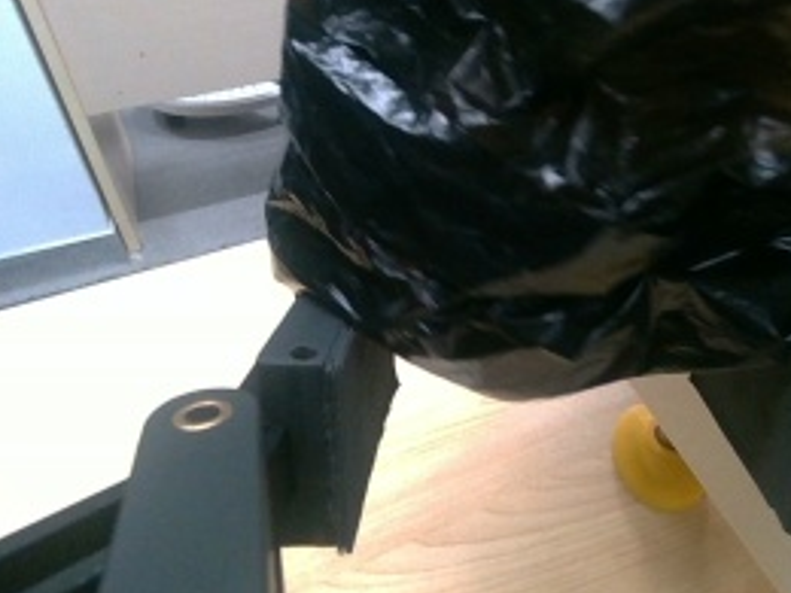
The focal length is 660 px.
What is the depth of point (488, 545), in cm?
25.2
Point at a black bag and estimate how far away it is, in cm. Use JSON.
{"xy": [698, 129], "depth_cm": 6.6}
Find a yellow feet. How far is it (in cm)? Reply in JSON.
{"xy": [655, 472], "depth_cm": 25.9}
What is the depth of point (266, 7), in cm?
130.2
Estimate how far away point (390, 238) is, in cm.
7.5
